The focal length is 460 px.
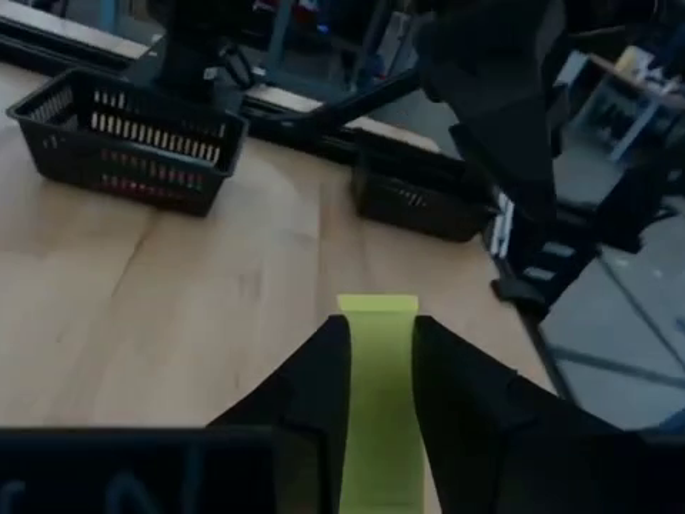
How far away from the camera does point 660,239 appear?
3.353 metres

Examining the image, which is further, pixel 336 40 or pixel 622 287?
pixel 336 40

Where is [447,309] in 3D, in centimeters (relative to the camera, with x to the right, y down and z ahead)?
(9.1, 4.5, 40.2)

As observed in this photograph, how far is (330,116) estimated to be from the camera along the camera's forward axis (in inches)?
21.05

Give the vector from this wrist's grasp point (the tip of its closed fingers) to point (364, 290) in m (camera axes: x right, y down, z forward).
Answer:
(0.008, 0.008, 0.273)

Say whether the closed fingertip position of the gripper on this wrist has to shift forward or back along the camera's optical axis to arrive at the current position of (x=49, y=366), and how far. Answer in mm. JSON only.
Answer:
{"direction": "forward", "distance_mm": 132}

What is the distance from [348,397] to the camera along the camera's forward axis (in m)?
0.093

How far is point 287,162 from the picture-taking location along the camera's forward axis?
20.13 inches

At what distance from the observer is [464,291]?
1.415 ft

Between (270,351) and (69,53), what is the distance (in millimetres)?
434

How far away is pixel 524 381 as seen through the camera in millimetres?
72

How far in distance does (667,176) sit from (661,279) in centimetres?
270.3

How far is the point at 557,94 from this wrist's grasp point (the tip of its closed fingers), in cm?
19.0

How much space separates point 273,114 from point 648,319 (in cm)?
247.9

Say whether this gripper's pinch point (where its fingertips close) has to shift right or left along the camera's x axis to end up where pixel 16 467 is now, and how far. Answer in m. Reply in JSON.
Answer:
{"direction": "left", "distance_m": 0.035}

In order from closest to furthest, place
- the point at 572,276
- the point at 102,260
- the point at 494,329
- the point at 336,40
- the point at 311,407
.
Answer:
the point at 311,407 → the point at 102,260 → the point at 494,329 → the point at 572,276 → the point at 336,40

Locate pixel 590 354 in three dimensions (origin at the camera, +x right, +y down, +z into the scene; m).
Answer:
(1.029, 0.407, 1.907)

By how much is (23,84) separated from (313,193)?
0.986 ft

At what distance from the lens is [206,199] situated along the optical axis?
0.368 metres

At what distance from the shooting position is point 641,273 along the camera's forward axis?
275.0cm

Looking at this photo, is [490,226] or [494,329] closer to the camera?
[494,329]

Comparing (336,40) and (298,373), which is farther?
(336,40)

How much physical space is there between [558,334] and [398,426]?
2.062 m

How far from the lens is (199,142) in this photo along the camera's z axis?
1.466 feet

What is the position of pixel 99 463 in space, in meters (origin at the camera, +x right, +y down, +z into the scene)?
(-0.018, 0.016, 0.034)

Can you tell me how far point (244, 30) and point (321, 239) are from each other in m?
0.238

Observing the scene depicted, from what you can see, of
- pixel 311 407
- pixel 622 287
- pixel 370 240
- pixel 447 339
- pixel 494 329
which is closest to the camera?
pixel 311 407
